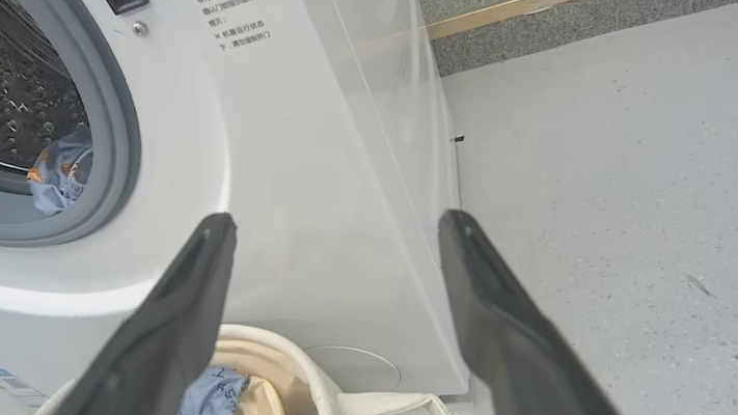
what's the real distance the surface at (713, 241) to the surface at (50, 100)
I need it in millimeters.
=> 713 mm
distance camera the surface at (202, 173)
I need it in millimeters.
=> 360 mm
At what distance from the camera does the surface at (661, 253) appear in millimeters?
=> 602 mm
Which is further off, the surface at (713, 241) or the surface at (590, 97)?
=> the surface at (590, 97)
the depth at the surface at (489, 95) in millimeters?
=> 907 mm
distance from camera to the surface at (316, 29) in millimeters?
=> 257 mm
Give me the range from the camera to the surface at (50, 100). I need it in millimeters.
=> 462 mm
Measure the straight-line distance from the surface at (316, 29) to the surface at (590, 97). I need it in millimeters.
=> 684 mm
